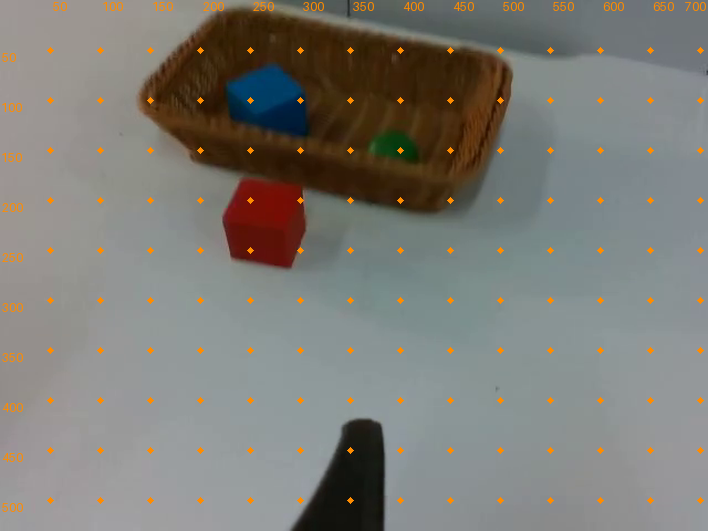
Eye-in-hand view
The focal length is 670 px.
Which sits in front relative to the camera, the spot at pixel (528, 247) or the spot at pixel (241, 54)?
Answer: the spot at pixel (528, 247)
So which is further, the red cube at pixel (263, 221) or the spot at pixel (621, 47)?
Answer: the spot at pixel (621, 47)
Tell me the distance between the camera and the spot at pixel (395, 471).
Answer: approx. 427 mm
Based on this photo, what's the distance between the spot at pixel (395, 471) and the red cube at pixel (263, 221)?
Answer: approx. 201 mm
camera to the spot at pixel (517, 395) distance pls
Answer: approx. 461 mm
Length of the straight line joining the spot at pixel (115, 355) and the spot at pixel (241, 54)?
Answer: approx. 344 mm
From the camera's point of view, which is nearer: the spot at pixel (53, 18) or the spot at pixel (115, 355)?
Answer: the spot at pixel (115, 355)
